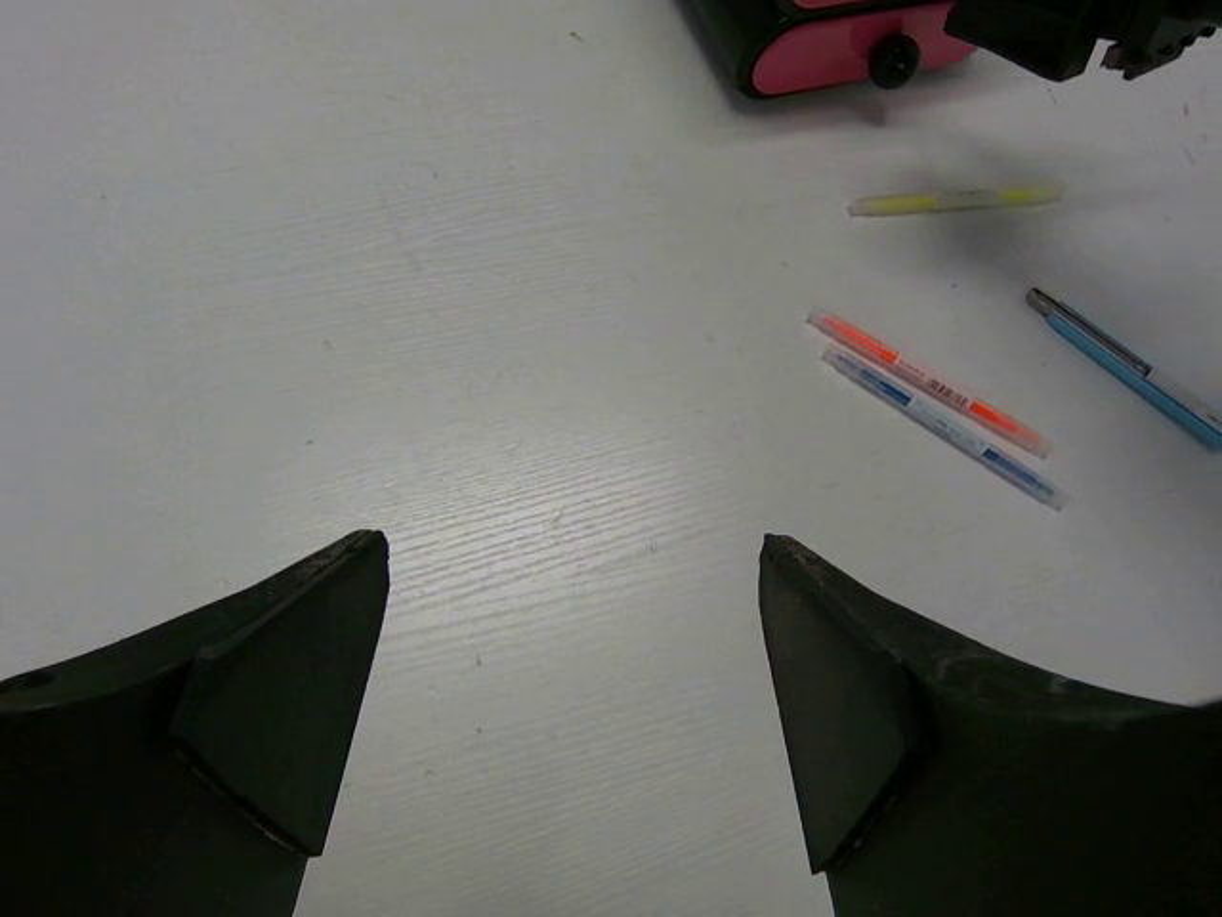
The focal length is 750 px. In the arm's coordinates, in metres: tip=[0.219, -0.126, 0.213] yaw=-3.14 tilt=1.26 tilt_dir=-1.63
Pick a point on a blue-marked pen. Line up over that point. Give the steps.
Blue-marked pen: pixel (860, 371)
Going straight down, the gripper lands at: (507, 665)
Error right in the image ≈ 0.185 m
Error up in the image ≈ 0.161 m
Image right, in the arm's axes = (cos(yaw), sin(yaw)) = (cos(-3.14), sin(-3.14)) = (-1.000, -0.002)
Image up, in the arm's axes = (-sin(yaw), cos(yaw)) = (0.002, -1.000)
Move = error right · image right + error up · image up = 0.185 · (-1.000, -0.002) + 0.161 · (0.002, -1.000) = (-0.185, -0.161) m
Goal = tip + move = (0.219, -0.126) + (-0.185, -0.161) = (0.034, -0.287) m
Distance to move = √((-0.185)² + (-0.161)²) = 0.245 m
Lined up before the move (within 0.02 m)? 0.245 ≥ 0.02, so no
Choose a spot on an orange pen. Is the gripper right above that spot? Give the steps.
Orange pen: pixel (833, 325)
Going straight down, the gripper lands at: (507, 665)
Error right in the image ≈ 0.172 m
Error up in the image ≈ 0.188 m
Image right, in the arm's axes = (cos(yaw), sin(yaw)) = (cos(-3.14), sin(-3.14)) = (-1.000, -0.002)
Image up, in the arm's axes = (-sin(yaw), cos(yaw)) = (0.002, -1.000)
Move = error right · image right + error up · image up = 0.172 · (-1.000, -0.002) + 0.188 · (0.002, -1.000) = (-0.172, -0.188) m
Goal = tip + move = (0.219, -0.126) + (-0.172, -0.188) = (0.047, -0.314) m
Distance to move = √((-0.172)² + (-0.188)²) = 0.255 m
Lined up (within 0.02 m)? 0.255 ≥ 0.02, so no
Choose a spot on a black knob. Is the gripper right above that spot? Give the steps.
Black knob: pixel (898, 52)
Going straight down, the gripper lands at: (507, 665)
Error right in the image ≈ 0.209 m
Error up in the image ≈ 0.350 m
Image right, in the arm's axes = (cos(yaw), sin(yaw)) = (cos(-3.14), sin(-3.14)) = (-1.000, -0.002)
Image up, in the arm's axes = (-sin(yaw), cos(yaw)) = (0.002, -1.000)
Move = error right · image right + error up · image up = 0.209 · (-1.000, -0.002) + 0.350 · (0.002, -1.000) = (-0.208, -0.350) m
Goal = tip + move = (0.219, -0.126) + (-0.208, -0.350) = (0.011, -0.476) m
Distance to move = √((-0.208)² + (-0.350)²) = 0.407 m
Lined up (within 0.02 m)? 0.407 ≥ 0.02, so no
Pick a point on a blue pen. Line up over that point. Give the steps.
Blue pen: pixel (1169, 396)
Going straight down, the gripper lands at: (507, 665)
Error right in the image ≈ 0.375 m
Error up in the image ≈ 0.158 m
Image right, in the arm's axes = (cos(yaw), sin(yaw)) = (cos(-3.14), sin(-3.14)) = (-1.000, -0.002)
Image up, in the arm's axes = (-sin(yaw), cos(yaw)) = (0.002, -1.000)
Move = error right · image right + error up · image up = 0.375 · (-1.000, -0.002) + 0.158 · (0.002, -1.000) = (-0.375, -0.159) m
Goal = tip + move = (0.219, -0.126) + (-0.375, -0.159) = (-0.156, -0.285) m
Distance to move = √((-0.375)² + (-0.159)²) = 0.407 m
Lined up before the move (within 0.02 m)? 0.407 ≥ 0.02, so no
